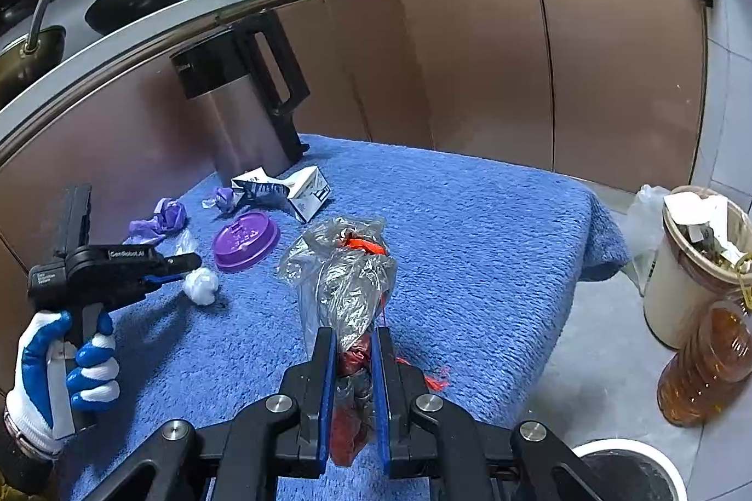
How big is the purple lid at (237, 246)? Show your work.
Physical size ≈ 7.8 cm
Edges: (215, 263), (273, 221)
Size in pixels = √((273 − 215)² + (263 − 221)²) = 72 px
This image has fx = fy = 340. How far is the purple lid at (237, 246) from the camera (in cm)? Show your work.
Distance from the camera = focal length × physical size ÷ size in pixels = 340 × 7.8 ÷ 72 = 36.8 cm
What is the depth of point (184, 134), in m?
0.55
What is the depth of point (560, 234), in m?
0.24
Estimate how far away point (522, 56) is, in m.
0.72
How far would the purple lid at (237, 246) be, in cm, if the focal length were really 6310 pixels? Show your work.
Distance from the camera = focal length × physical size ÷ size in pixels = 6310 × 7.8 ÷ 72 = 683.6 cm
